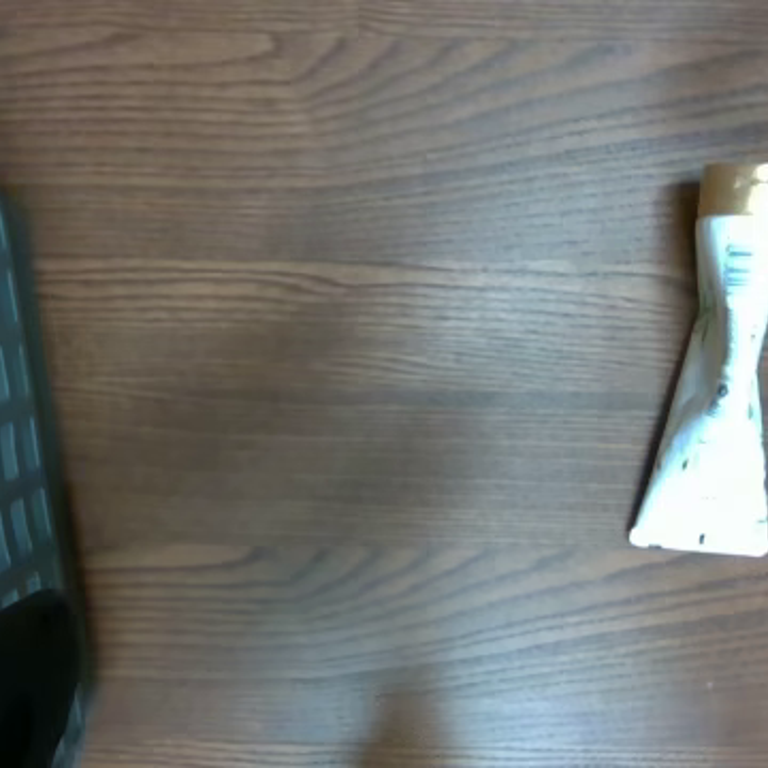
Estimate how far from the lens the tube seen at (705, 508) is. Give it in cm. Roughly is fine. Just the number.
37
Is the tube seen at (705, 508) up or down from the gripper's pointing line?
down
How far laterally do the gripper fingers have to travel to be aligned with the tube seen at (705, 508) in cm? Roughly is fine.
right 15
